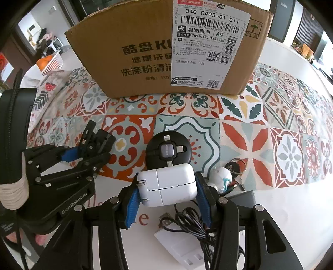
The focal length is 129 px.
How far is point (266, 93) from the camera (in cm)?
18.2
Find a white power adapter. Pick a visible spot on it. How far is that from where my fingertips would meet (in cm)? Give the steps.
Where the fingertips would meet: at (169, 178), depth ≈ 12.9 cm
White power adapter: at (168, 190), depth ≈ 8.7 cm
Forward = object depth - fingertip depth = 8.7 - 12.9 = -4.2 cm
Right of the fingertips ≈ -0.1 cm
Down from the fingertips ≈ -0.3 cm
Distance = √(forward² + right² + down²) = √((-4.2)² + (-0.1)² + (-0.3)²) = 4.2 cm
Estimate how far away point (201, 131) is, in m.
0.171
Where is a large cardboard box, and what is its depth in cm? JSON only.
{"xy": [173, 50], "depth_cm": 11.4}
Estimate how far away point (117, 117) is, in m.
0.194
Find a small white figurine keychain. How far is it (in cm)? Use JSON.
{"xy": [221, 178], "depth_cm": 12.4}
